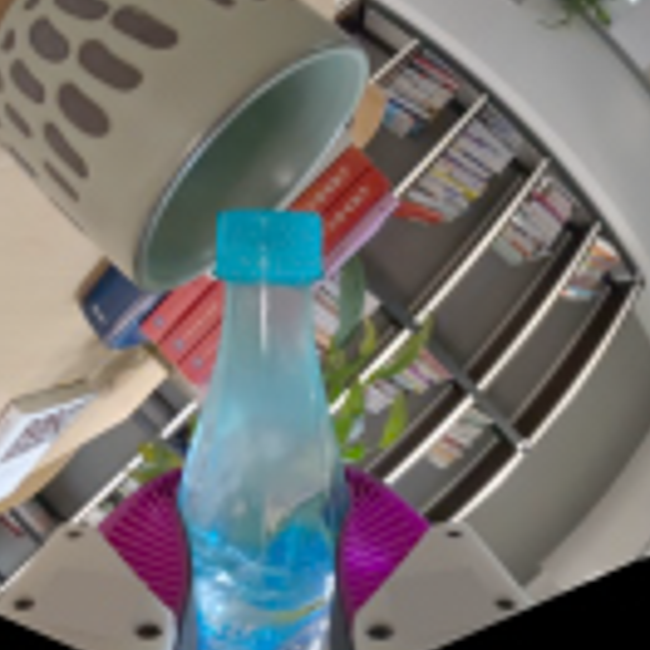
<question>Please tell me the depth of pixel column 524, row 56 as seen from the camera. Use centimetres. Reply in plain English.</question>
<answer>Along the camera's viewing axis, pixel column 524, row 56 is 160 cm out.</answer>
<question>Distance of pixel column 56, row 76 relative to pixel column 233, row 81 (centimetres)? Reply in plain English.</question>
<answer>A string stretched from pixel column 233, row 81 to pixel column 56, row 76 would measure 4 cm.</answer>
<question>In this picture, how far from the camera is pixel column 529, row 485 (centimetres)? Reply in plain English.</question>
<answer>Pixel column 529, row 485 has a depth from the camera of 211 cm.</answer>
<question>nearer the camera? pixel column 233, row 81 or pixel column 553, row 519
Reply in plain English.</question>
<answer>Measured from the camera, the closer of pixel column 233, row 81 and pixel column 553, row 519 is pixel column 233, row 81.</answer>
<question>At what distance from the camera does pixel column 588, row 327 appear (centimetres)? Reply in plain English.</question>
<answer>The camera sees pixel column 588, row 327 at a depth of 205 cm.</answer>
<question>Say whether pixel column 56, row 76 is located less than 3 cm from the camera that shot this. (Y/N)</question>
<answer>N</answer>
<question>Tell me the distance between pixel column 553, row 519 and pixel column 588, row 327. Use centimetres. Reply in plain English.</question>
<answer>Going straight from pixel column 553, row 519 to pixel column 588, row 327 covers 116 cm.</answer>
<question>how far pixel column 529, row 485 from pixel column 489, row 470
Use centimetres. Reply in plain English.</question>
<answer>The distance of pixel column 529, row 485 from pixel column 489, row 470 is about 46 cm.</answer>
